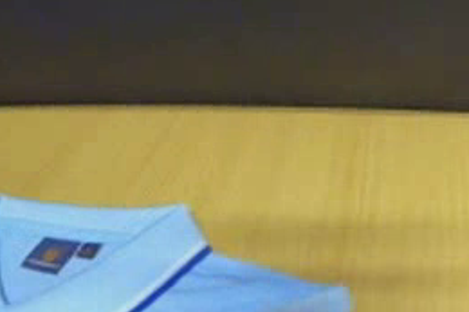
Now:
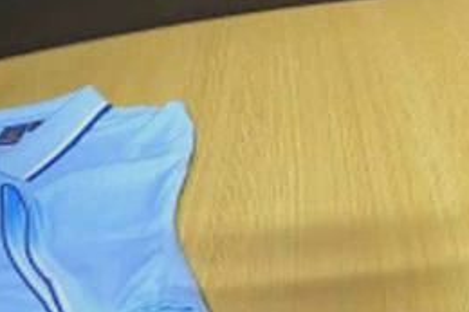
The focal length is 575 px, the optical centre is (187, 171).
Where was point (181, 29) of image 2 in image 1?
[323, 114]
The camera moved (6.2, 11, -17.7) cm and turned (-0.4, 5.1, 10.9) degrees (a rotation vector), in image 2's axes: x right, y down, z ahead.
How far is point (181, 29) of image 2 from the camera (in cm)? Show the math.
In image 1: (323, 114)
Lens distortion: too large to triangulate
Estimated depth ≈ 62.2 cm
